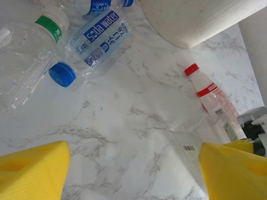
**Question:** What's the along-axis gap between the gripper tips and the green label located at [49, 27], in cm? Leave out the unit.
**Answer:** 16.4

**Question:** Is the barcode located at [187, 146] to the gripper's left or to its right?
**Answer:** right

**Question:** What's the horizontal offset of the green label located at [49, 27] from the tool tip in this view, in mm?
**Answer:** left 115

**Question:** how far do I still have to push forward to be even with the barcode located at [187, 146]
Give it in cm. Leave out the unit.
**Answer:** 16.6

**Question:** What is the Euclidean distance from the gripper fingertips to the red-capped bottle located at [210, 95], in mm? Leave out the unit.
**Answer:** 328

